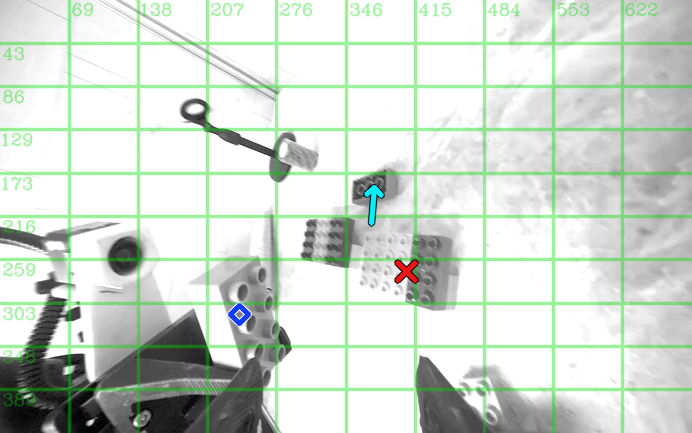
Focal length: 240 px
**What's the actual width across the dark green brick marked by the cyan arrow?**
1.5 inches

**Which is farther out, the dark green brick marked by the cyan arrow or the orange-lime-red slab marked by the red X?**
the dark green brick

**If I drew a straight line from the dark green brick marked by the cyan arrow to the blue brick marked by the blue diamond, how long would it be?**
9.8 inches

